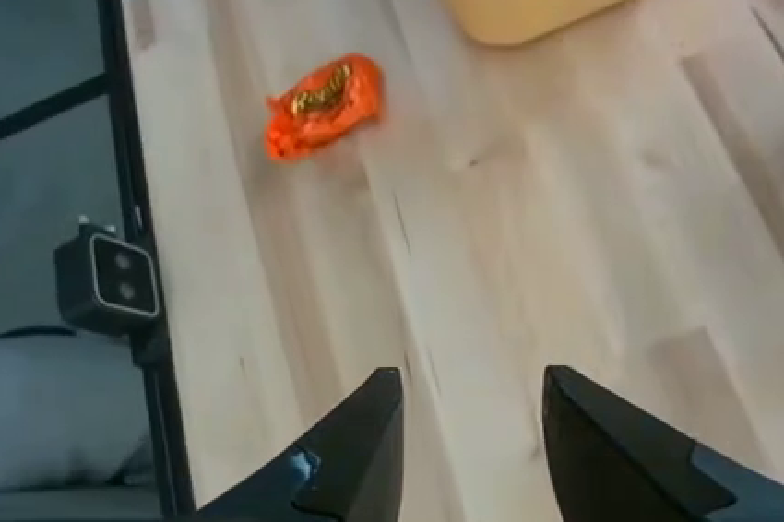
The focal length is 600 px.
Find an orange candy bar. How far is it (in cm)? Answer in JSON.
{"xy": [332, 100], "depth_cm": 34.1}
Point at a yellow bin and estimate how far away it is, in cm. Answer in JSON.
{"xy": [513, 4], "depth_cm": 29.6}
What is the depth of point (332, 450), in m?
0.07
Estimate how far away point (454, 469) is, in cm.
28.8
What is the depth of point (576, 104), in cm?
31.9
